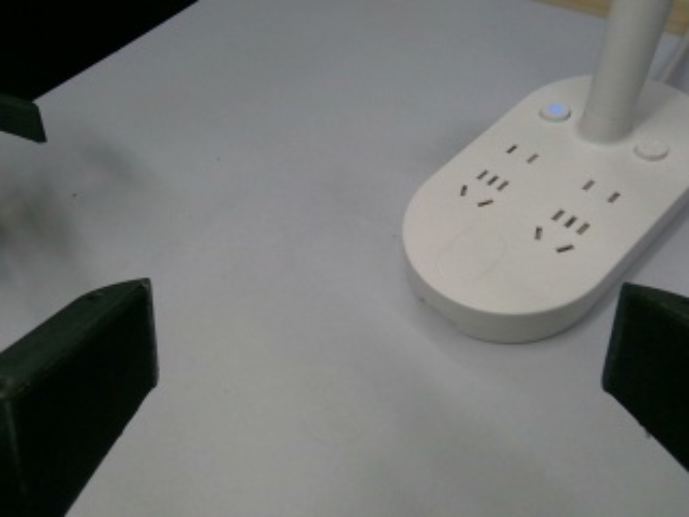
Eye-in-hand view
depth at the point at (x=95, y=339) = 7.1 centimetres
the plain round button located at (x=651, y=149) observed depth = 23.0 centimetres
spatial distance the blue-lit button located at (x=554, y=108) to the plain round button located at (x=651, y=149) = 5.4 centimetres
farther target (the blue-lit button located at (x=554, y=108), the point at (x=526, y=464)) = the blue-lit button located at (x=554, y=108)
